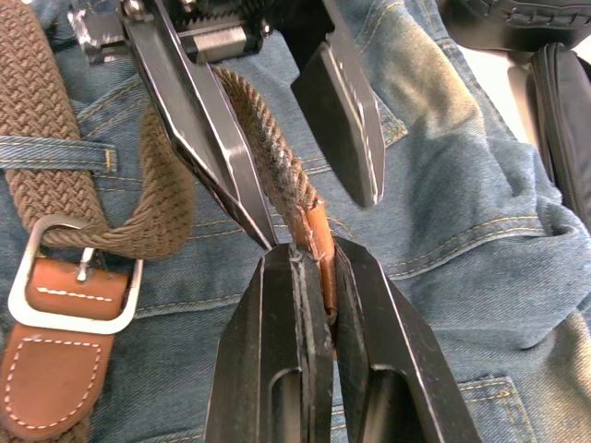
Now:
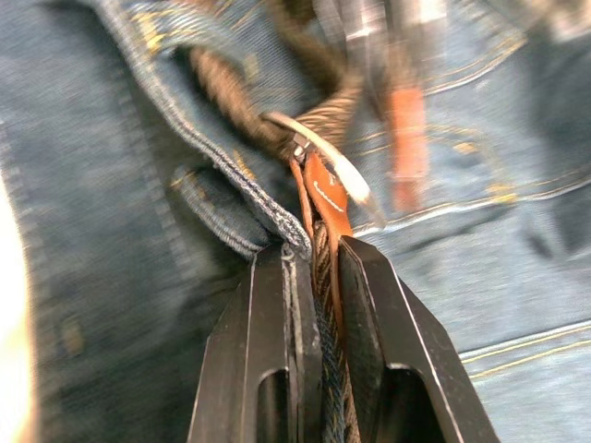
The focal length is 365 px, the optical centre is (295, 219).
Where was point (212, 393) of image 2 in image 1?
on the gripper
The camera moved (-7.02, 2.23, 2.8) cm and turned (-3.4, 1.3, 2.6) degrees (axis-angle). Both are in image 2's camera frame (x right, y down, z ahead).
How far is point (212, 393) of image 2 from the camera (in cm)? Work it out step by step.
Match in image 1: it moves with the camera, so can't triangulate
Depth by eye ~ 5.6 cm
